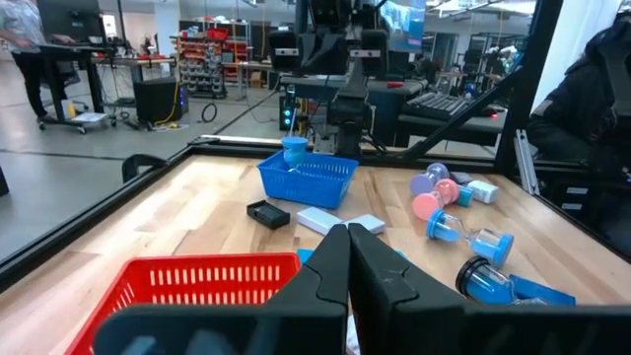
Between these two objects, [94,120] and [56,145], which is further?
[94,120]

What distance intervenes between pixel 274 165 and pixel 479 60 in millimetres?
4709

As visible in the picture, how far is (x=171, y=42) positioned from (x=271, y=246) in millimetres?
5301

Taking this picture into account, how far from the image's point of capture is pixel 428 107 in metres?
0.98

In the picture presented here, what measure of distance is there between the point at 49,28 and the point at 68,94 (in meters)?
1.19

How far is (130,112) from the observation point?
4.30 meters

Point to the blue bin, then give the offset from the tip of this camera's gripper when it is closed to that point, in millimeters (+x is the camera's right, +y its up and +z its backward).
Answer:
(308, 179), offset (-27, 20, -407)

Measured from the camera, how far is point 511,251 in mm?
435

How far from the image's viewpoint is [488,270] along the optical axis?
0.33 meters

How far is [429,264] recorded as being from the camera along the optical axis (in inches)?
15.66

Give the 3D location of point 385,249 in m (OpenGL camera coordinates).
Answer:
(0.017, -0.018, -0.083)

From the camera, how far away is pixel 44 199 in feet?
7.28

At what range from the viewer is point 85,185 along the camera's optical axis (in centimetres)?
247.2

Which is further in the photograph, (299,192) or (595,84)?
(595,84)

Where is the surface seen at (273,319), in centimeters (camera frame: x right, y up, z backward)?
(-0.5, -1.5, -3.5)

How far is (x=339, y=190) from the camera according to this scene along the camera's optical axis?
0.51 m

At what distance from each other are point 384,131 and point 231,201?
65.6cm

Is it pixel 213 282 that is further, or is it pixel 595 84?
pixel 595 84
